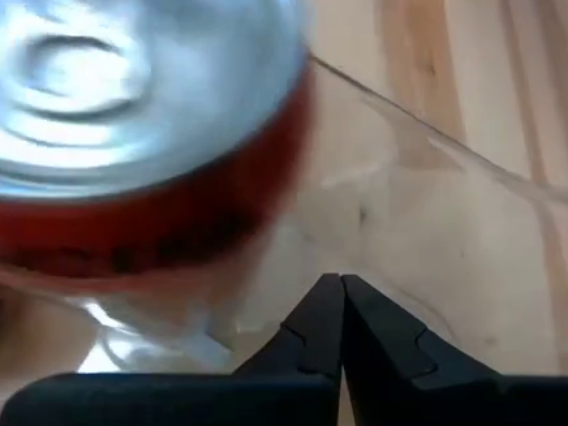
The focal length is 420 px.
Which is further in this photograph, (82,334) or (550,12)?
(550,12)

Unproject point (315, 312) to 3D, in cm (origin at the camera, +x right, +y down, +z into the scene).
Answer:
(0.6, 1.9, 8.1)

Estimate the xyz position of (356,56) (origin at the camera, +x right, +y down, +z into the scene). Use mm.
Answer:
(37, -79, 214)

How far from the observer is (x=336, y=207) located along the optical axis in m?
0.19

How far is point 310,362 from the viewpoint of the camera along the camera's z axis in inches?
2.43

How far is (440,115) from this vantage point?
8.31 inches

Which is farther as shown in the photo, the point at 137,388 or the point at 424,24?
the point at 424,24

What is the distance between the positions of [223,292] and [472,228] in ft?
0.39

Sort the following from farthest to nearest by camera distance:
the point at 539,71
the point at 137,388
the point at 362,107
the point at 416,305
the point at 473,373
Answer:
the point at 539,71 → the point at 362,107 → the point at 416,305 → the point at 473,373 → the point at 137,388

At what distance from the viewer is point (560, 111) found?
0.741 feet

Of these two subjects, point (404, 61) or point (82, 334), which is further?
point (404, 61)

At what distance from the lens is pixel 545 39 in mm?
241

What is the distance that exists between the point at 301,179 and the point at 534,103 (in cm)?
14.1

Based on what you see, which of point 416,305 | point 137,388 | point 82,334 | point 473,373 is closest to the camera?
point 137,388

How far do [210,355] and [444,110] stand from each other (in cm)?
16.2

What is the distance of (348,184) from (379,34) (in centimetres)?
8.9

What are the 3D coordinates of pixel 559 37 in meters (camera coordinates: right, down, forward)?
(0.164, -0.105, 0.244)

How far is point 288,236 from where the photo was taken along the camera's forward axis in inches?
7.00

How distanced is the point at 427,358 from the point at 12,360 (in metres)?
0.15

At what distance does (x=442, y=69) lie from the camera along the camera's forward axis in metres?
0.22

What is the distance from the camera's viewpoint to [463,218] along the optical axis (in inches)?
7.65

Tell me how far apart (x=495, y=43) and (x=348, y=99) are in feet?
0.33

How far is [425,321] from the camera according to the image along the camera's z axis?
0.17 m
